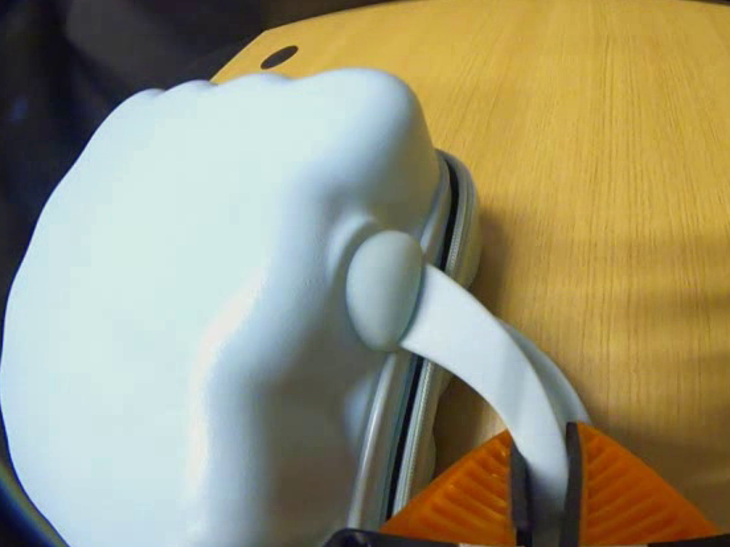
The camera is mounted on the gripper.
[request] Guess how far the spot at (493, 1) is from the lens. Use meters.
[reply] 0.348
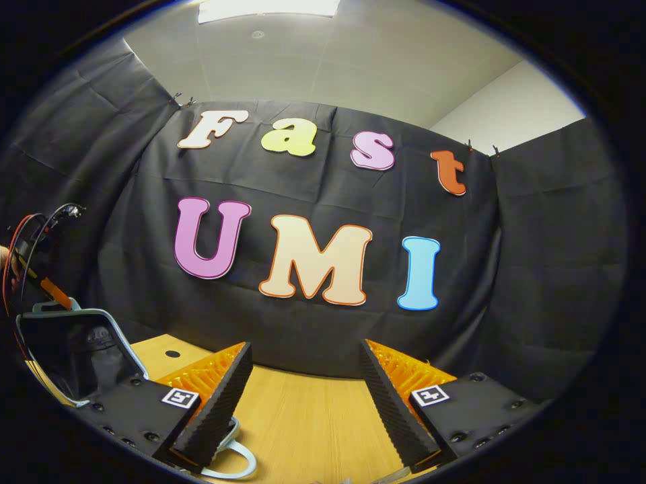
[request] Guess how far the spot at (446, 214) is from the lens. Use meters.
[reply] 0.808
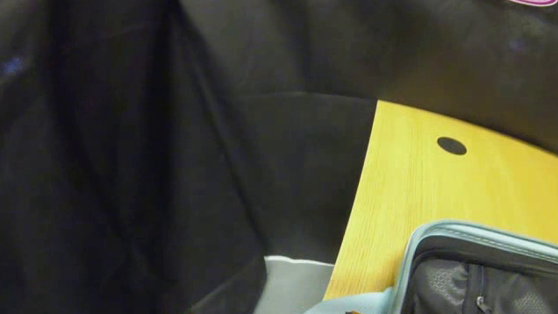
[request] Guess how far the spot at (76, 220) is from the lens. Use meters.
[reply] 0.362
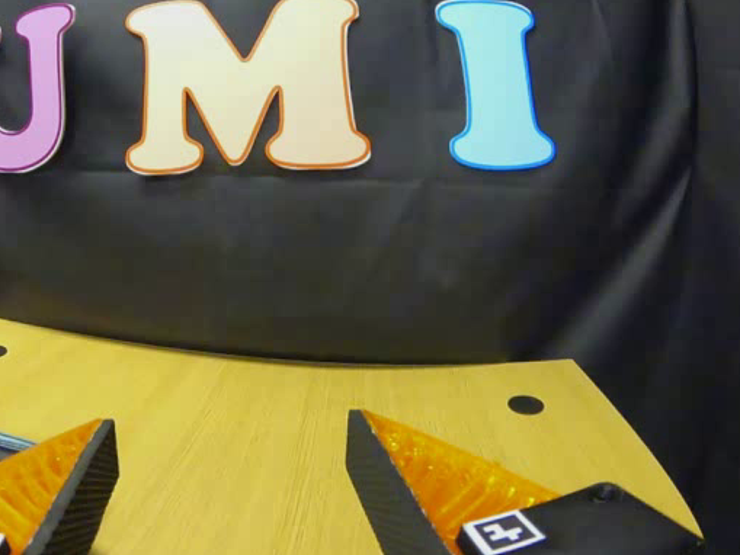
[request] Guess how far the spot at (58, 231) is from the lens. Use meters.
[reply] 0.616
